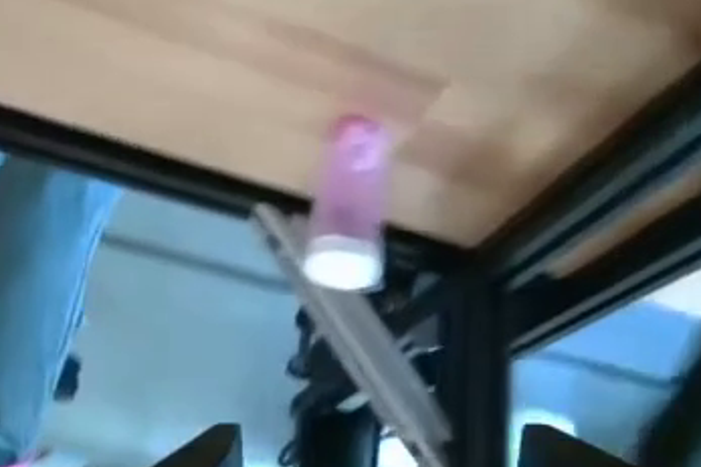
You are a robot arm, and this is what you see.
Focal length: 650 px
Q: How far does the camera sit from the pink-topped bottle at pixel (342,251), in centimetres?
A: Maybe 23 cm.
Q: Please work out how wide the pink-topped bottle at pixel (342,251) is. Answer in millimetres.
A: Maybe 26 mm.
